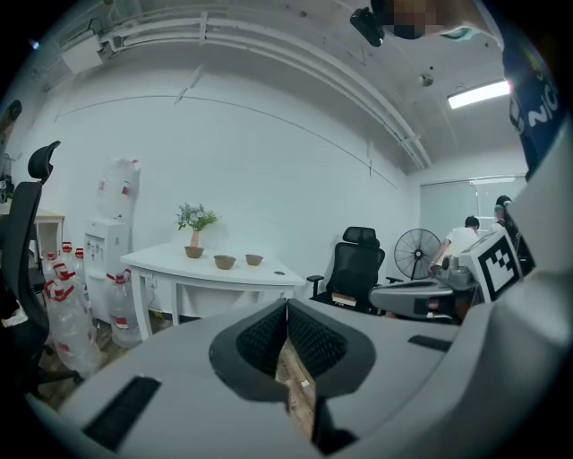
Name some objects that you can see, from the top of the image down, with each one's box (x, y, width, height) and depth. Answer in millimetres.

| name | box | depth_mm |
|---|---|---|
| green plant | [176, 203, 42, 28] | 804 |
| black office chair | [307, 227, 78, 89] | 1269 |
| pink vase | [191, 230, 9, 17] | 875 |
| brown bowl | [184, 247, 20, 12] | 652 |
| brown bowl | [214, 255, 21, 15] | 612 |
| brown bowl | [245, 255, 18, 11] | 800 |

